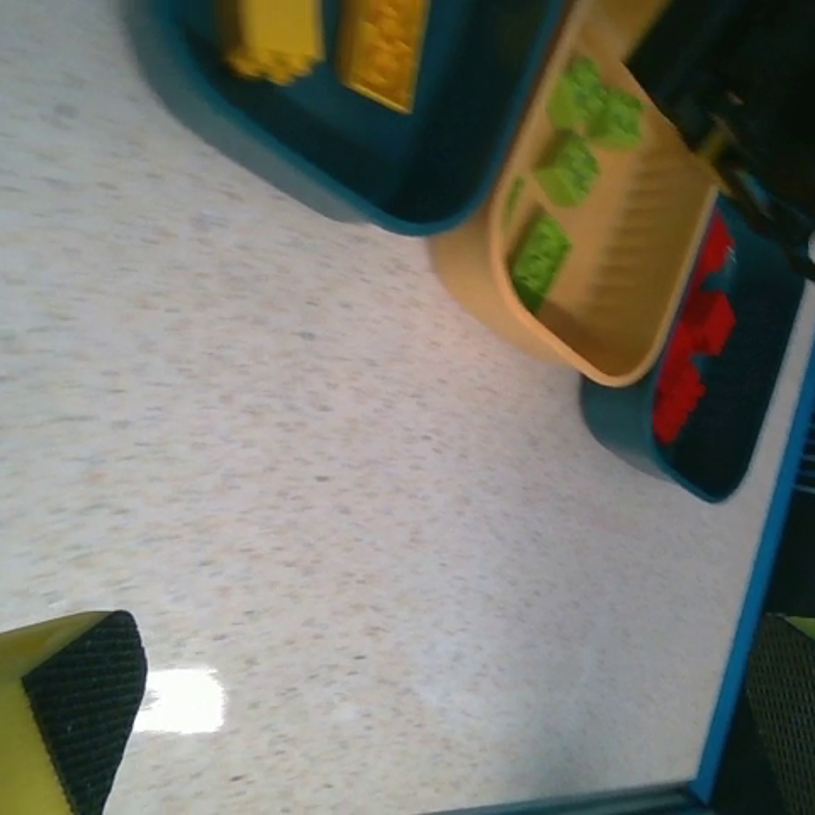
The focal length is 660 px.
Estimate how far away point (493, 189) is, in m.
0.312
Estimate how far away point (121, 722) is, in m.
0.088
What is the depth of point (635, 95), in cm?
44.1
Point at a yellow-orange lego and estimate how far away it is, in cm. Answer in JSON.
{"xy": [381, 41], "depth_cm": 30.7}
